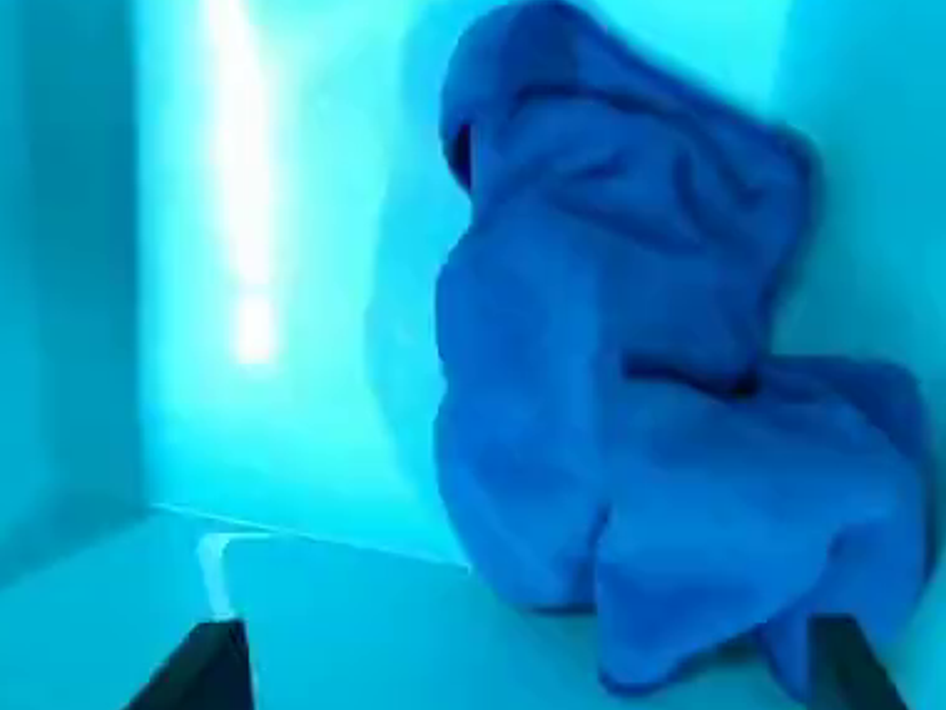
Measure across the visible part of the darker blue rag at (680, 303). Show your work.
Physical size ≈ 16.6 cm
Endpoints: (680, 80), (680, 668)
Size in the image = 668 − 80 = 588 px
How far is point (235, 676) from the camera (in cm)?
13.3
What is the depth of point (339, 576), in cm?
31.8
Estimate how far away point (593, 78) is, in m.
0.26
